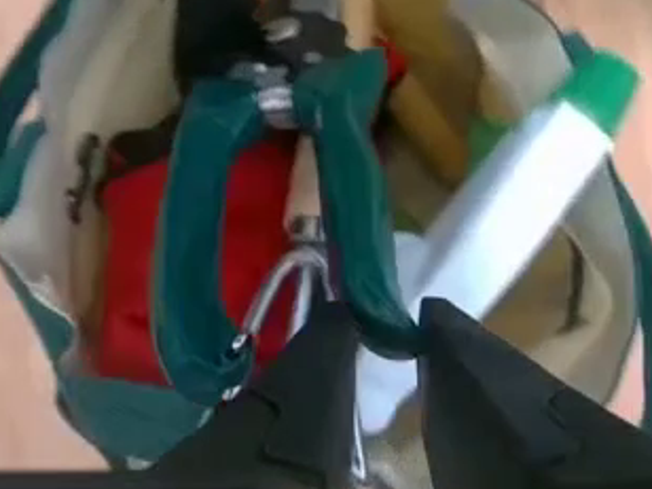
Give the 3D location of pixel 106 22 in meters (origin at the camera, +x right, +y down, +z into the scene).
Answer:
(-0.055, -0.056, 0.170)

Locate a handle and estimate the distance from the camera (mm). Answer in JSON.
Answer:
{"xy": [339, 195], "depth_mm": 116}

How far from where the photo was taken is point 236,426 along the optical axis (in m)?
0.07

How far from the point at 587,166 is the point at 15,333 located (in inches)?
10.01

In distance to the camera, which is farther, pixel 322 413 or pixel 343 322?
pixel 343 322

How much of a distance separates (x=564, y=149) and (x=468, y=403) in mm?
77

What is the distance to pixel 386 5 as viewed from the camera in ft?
0.57

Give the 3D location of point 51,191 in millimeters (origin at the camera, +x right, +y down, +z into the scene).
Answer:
(-66, -13, 164)

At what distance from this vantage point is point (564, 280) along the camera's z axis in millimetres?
153

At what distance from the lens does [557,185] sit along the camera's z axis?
5.44 inches

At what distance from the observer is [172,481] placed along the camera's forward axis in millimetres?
36

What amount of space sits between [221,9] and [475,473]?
0.13 metres

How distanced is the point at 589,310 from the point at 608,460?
96 millimetres

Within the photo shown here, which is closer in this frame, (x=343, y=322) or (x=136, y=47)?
(x=343, y=322)

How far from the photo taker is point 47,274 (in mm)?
160

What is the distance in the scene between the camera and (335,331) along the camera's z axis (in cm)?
9.1

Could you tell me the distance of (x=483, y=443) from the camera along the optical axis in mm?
76

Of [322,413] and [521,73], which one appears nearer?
[322,413]
